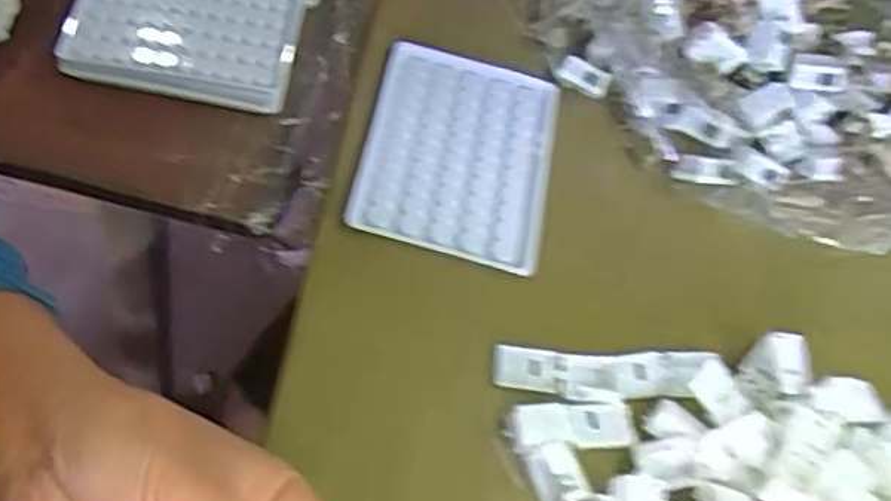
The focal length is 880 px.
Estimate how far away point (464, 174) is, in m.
0.46
